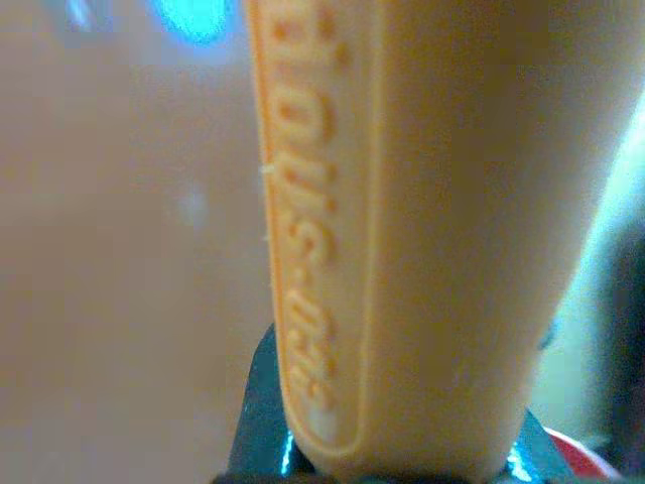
Prompt: What's the range from the camera to the spot at pixel (339, 231)? Measure in meters.
Response: Looks like 0.057 meters.

Prompt: What's the range from the camera to the spot at pixel (437, 419)? Measure in meters.
Response: Looks like 0.062 meters.

Prompt: What's the range from the camera to the spot at pixel (487, 32)? Measure in meters.
Response: Looks like 0.040 meters.

Prompt: What's the range from the camera to the spot at pixel (275, 410)? Measure in meters.
Response: Looks like 0.072 meters.

